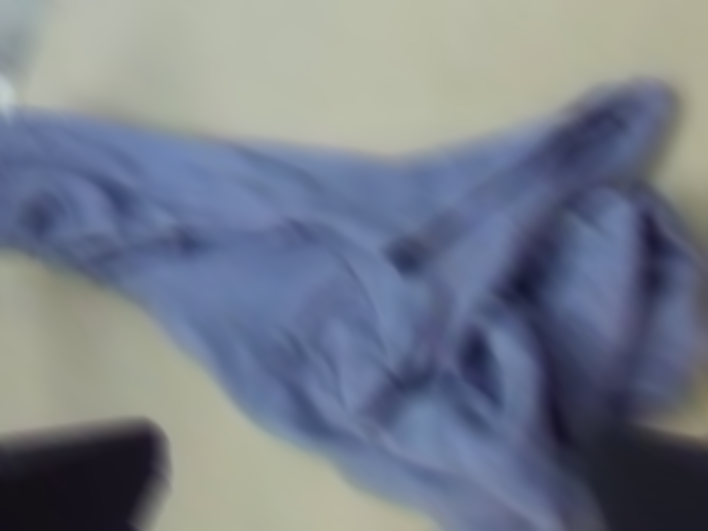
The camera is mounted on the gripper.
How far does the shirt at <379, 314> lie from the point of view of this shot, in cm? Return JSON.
{"answer_cm": 32.3}
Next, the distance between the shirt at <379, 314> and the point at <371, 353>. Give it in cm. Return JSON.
{"answer_cm": 1.9}
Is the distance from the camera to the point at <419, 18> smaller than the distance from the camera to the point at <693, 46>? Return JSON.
{"answer": false}
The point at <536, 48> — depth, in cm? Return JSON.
{"answer_cm": 34.1}
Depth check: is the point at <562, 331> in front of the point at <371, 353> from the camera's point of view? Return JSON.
{"answer": true}
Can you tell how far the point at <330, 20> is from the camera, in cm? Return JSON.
{"answer_cm": 43.6}
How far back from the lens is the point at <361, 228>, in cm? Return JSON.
{"answer_cm": 35.6}
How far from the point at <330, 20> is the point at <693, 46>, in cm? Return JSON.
{"answer_cm": 23.9}
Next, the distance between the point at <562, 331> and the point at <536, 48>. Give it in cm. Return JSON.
{"answer_cm": 15.7}
